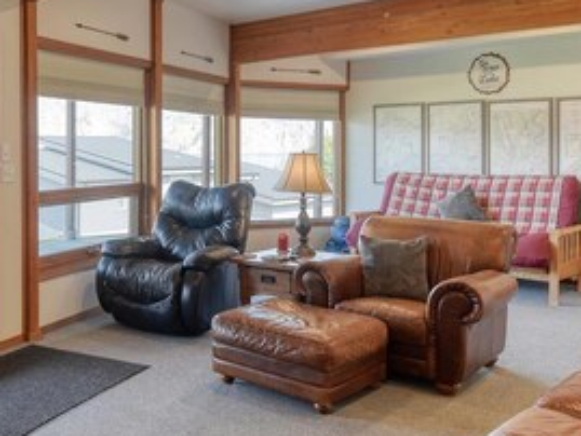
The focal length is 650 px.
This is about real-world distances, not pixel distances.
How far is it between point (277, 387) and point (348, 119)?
4.99 metres

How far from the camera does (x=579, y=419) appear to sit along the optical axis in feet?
7.84

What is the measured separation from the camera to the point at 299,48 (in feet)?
21.5

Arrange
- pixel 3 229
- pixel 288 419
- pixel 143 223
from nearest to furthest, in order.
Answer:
pixel 288 419 → pixel 3 229 → pixel 143 223

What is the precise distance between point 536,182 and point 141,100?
12.4ft

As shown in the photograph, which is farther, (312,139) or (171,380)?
(312,139)

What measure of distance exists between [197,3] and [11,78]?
8.09ft

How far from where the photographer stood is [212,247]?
4.69 m

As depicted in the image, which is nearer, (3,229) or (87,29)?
(3,229)

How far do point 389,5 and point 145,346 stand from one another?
3.78 m

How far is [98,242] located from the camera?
521 cm

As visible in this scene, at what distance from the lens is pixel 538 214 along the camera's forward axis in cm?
654

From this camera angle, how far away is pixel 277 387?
11.3 ft

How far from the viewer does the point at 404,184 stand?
7.24 metres

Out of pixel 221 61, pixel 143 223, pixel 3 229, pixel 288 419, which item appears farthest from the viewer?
pixel 221 61

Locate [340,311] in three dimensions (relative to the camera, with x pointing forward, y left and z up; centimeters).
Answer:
(382, -25, -51)

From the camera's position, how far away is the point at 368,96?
25.7 feet

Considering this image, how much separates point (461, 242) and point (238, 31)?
372cm

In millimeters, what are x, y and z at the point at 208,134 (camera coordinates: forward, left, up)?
(6783, 883, 880)

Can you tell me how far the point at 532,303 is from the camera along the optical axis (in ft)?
19.9

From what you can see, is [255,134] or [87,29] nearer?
[87,29]

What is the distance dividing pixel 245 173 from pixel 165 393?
4.09 m

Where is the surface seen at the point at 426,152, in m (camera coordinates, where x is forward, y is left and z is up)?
(7.52, -1.43, 0.75)
